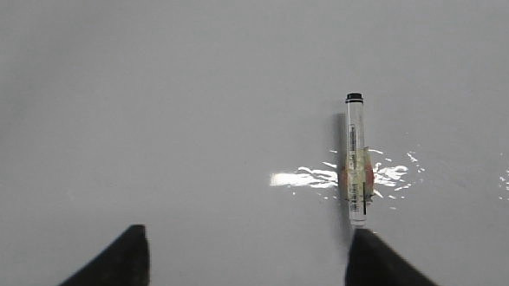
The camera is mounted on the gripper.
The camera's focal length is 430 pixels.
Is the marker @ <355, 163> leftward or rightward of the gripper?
That's right.
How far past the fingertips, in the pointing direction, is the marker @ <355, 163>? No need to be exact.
24 centimeters forward.
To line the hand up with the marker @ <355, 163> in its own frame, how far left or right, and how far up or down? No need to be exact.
Go 10 centimeters right and 8 centimeters down.
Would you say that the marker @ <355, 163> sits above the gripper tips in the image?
Yes.
